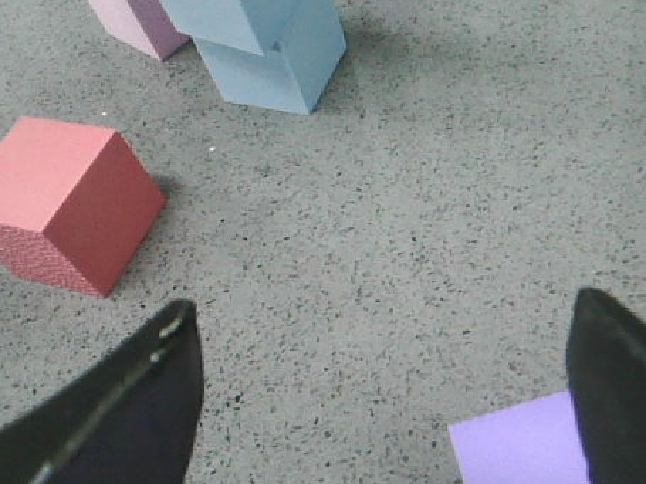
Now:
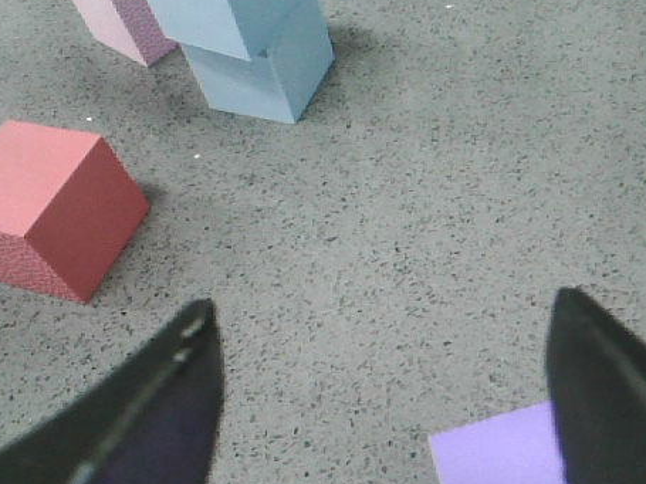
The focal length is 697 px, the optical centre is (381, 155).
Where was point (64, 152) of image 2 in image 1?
[80, 147]
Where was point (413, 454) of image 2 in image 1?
[434, 444]
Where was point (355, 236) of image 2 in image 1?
[371, 226]
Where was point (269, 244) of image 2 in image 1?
[285, 236]
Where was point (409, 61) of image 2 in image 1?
[422, 49]
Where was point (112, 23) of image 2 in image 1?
[125, 18]
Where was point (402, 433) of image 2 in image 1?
[422, 422]
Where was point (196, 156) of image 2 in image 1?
[211, 149]
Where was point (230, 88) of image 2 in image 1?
[243, 80]
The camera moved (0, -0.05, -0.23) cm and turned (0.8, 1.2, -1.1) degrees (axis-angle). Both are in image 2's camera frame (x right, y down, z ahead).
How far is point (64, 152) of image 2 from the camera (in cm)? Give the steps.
Match in image 1: (80, 147)
Lens distortion: small
Without the rotation = (80, 147) rotated by (-0.8, -1.2, 1.1) degrees = (63, 151)
Disparity in x = 63 - 64 = -1 px, too small to triangulate
Depth by eye ~ 33.7 cm
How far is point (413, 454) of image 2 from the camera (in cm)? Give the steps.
Match in image 1: (434, 444)
Lens distortion: small
Without the rotation = (434, 444) rotated by (-0.8, -1.2, 1.1) degrees = (414, 456)
Disparity in y = 456 - 454 = 2 px, too small to triangulate
Depth by eye ~ 28.0 cm
